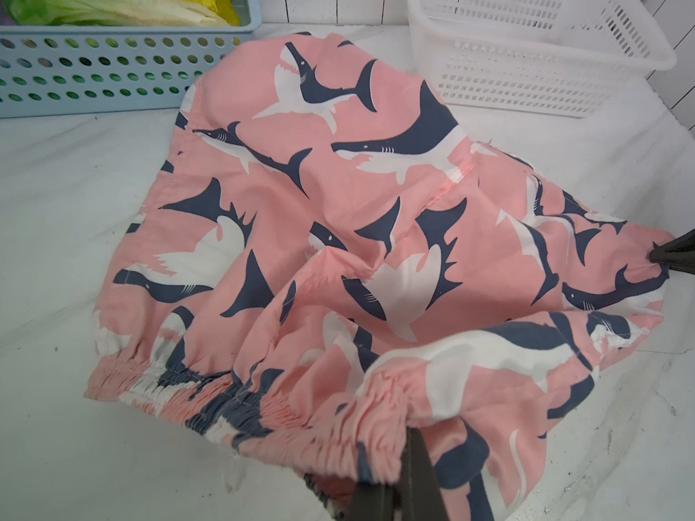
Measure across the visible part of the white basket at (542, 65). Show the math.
True size ≈ 32.8 cm
Edges: (415, 58), (675, 58)
Size in the image = 675 - 415 = 260 px
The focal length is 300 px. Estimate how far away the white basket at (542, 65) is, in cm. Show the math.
Depth = focal length * true size / size in the image = 300 * 32.8 / 260 = 37.8 cm
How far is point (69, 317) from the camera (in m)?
0.238
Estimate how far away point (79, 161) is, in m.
0.290
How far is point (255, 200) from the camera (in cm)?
25.1
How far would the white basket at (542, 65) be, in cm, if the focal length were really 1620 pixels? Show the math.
Depth = focal length * true size / size in the image = 1620 * 32.8 / 260 = 204.4 cm
